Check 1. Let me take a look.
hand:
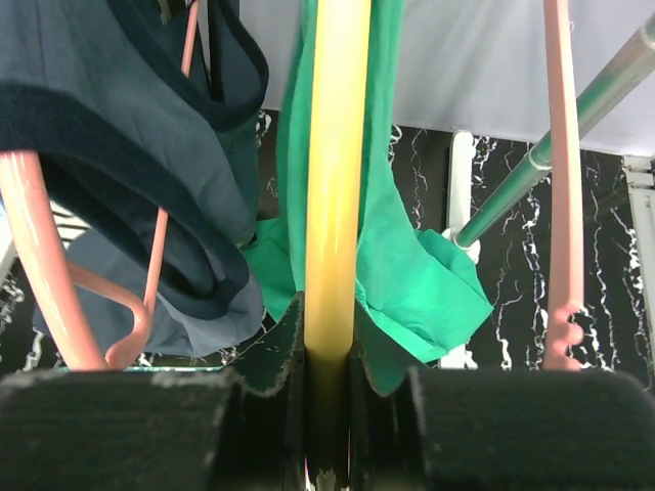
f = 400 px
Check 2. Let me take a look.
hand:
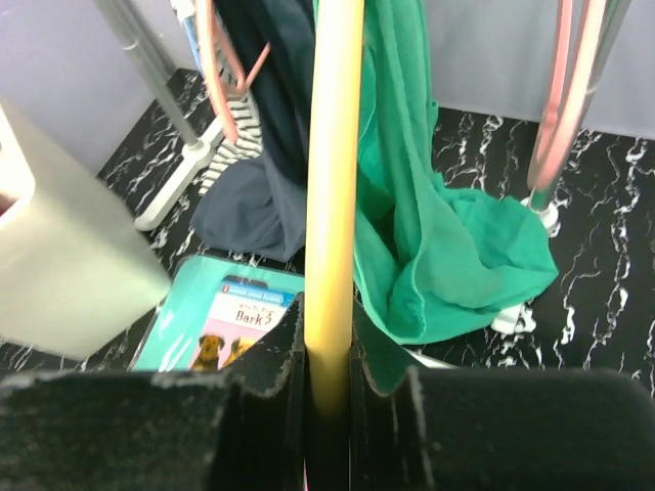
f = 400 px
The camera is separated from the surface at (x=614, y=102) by 24 inches.
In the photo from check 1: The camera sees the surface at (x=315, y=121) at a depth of 4 inches.
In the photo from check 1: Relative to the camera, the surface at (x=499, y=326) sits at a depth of 21 inches.
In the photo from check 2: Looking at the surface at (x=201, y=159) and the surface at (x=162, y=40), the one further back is the surface at (x=162, y=40).
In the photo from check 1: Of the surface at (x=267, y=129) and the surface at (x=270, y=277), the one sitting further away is the surface at (x=267, y=129).
